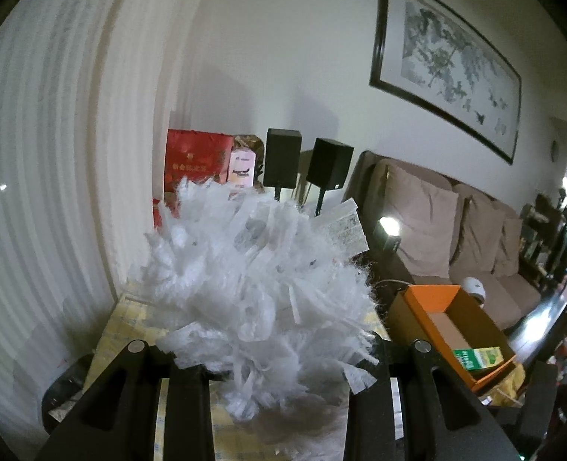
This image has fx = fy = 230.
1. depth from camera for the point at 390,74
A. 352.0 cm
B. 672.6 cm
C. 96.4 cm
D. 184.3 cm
C.
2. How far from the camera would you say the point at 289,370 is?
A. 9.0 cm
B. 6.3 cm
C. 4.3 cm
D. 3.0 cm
B.
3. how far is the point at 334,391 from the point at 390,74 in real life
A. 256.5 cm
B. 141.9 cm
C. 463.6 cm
B.
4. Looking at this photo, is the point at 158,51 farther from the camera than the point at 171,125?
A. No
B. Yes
A.
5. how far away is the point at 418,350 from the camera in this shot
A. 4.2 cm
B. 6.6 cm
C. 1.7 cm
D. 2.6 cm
B.
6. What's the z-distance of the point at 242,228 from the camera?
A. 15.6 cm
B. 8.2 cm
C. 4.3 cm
B.
